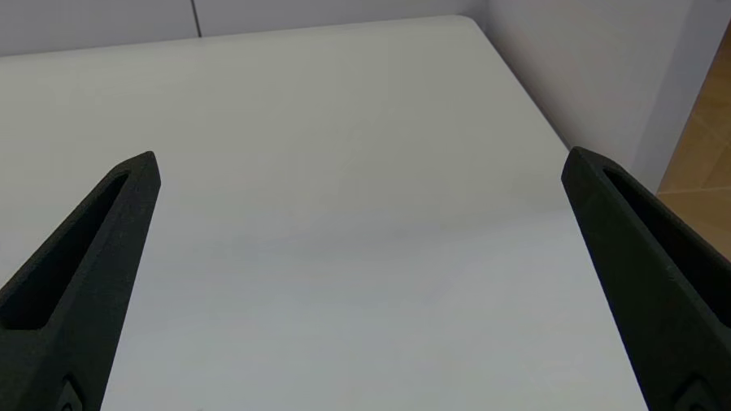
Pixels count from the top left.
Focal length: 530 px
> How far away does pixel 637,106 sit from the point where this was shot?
37.1 centimetres
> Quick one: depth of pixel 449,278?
35.3 centimetres
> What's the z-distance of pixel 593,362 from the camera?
30.5 centimetres
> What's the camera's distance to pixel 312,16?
68.1 centimetres
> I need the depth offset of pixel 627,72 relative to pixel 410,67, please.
-20.9 centimetres
